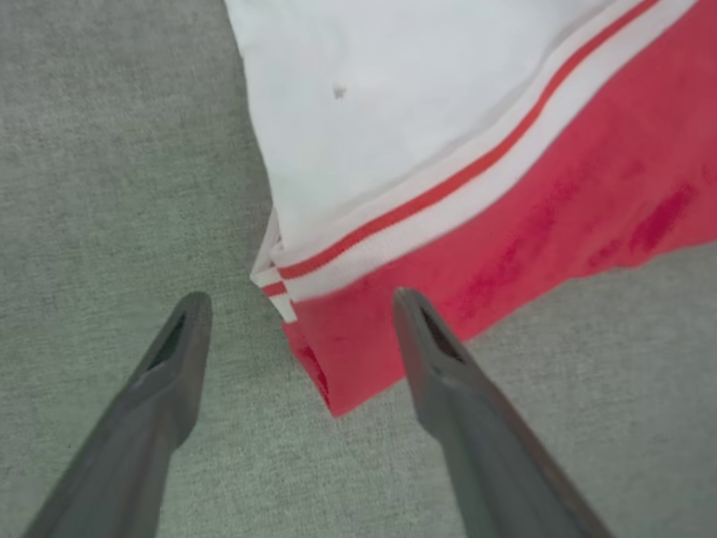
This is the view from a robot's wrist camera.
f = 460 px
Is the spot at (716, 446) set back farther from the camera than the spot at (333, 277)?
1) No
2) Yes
2) Yes
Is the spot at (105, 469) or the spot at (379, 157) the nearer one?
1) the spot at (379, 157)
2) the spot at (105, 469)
2) the spot at (105, 469)
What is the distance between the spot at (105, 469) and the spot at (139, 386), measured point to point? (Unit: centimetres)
1.6 cm
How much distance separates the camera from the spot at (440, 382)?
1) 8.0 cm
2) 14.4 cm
1) 8.0 cm
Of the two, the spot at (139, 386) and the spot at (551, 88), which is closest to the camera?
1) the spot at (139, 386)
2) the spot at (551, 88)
1) the spot at (139, 386)
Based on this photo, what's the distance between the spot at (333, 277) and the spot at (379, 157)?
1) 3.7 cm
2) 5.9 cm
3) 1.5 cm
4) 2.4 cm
1) 3.7 cm
